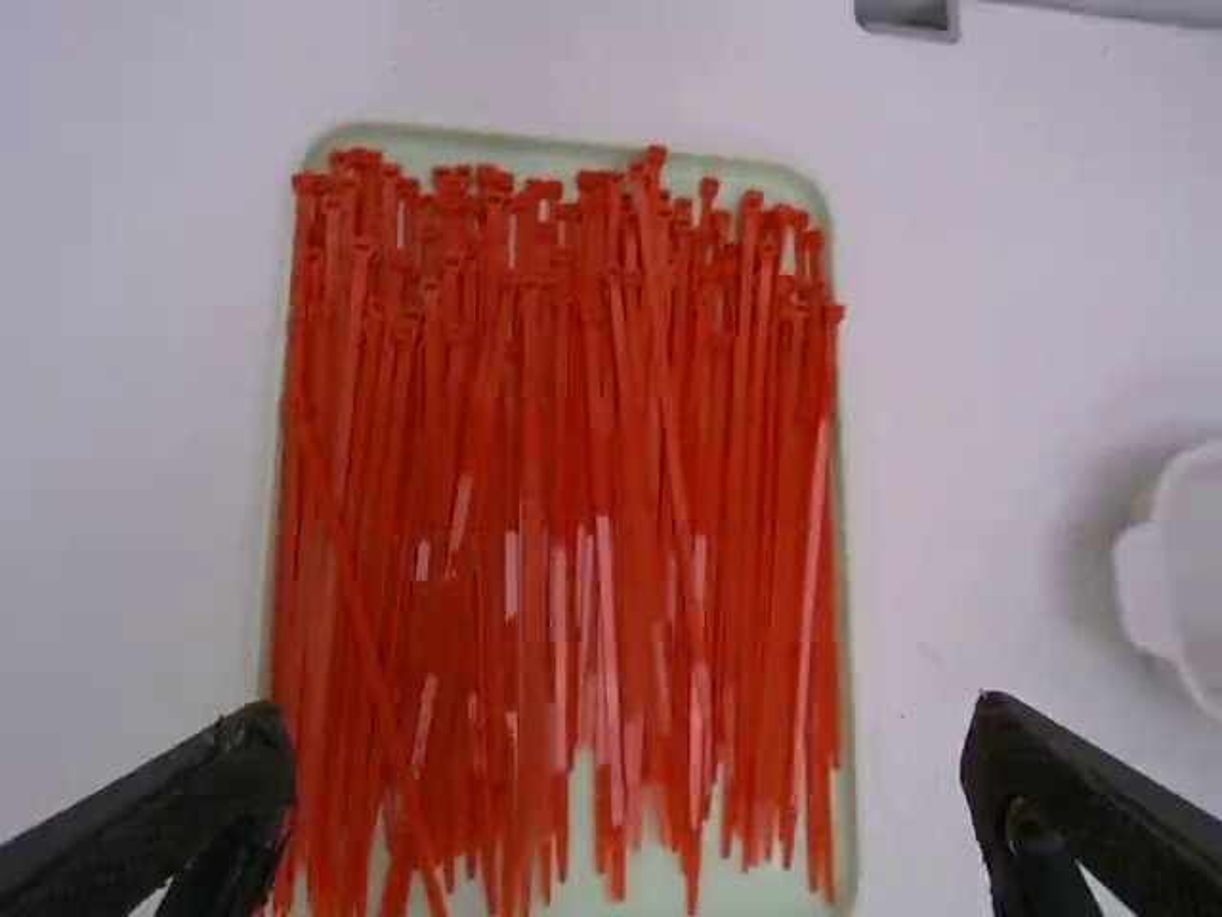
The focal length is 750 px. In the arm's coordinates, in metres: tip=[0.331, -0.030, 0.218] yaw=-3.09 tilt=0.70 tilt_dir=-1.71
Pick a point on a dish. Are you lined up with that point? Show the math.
Dish: at (1184, 572)
Going straight down, the gripper lands at: (545, 665)
Gap right in the image ≈ 0.342 m
Gap up in the image ≈ 0.043 m
Image right, in the arm's axes = (cos(yaw), sin(yaw)) = (cos(-3.09), sin(-3.09)) = (-0.999, -0.052)
Image up, in the arm's axes = (-sin(yaw), cos(yaw)) = (0.052, -0.999)
Move = gap right × image right + gap up × image up = 0.342 × (-0.999, -0.052) + 0.043 × (0.052, -0.999) = (-0.339, -0.061) m
Target = tip + move = (0.331, -0.030) + (-0.339, -0.061) = (-0.008, -0.091) m
Distance to move = √((-0.339)² + (-0.061)²) = 0.344 m
Lined up (within 0.02 m)? 0.344 ≥ 0.02, so no
